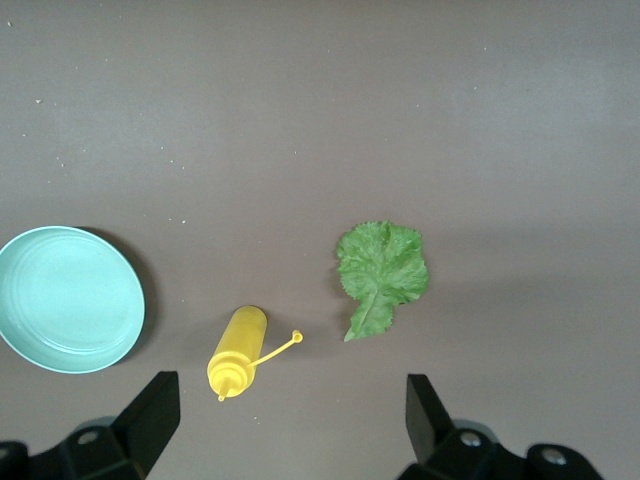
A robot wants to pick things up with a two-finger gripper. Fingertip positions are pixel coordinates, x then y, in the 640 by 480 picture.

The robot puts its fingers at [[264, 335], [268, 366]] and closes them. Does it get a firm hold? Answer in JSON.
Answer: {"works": true}

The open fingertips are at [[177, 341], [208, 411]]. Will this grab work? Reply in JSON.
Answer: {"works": false, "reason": "misses"}

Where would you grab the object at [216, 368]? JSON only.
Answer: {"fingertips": [[203, 385], [280, 364]]}

